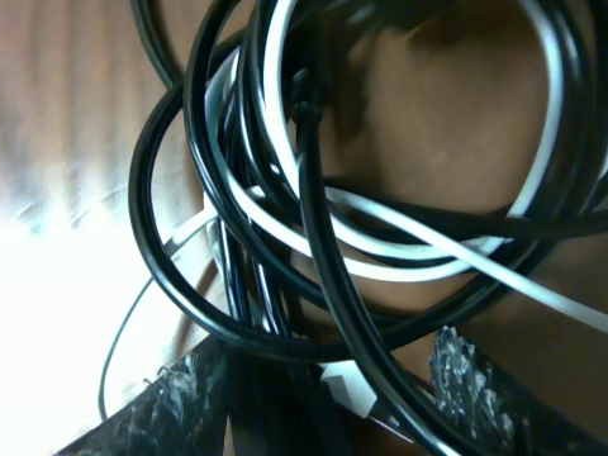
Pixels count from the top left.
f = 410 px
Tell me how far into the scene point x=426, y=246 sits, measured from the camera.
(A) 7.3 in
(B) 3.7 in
(B)
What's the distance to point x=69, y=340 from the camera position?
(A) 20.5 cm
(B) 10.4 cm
(B)
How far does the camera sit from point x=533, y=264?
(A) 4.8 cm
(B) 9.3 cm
(B)
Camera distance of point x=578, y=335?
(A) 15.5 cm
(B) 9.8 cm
(B)
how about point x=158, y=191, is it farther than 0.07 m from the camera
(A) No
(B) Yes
(B)
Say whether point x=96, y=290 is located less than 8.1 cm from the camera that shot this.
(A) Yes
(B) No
(B)
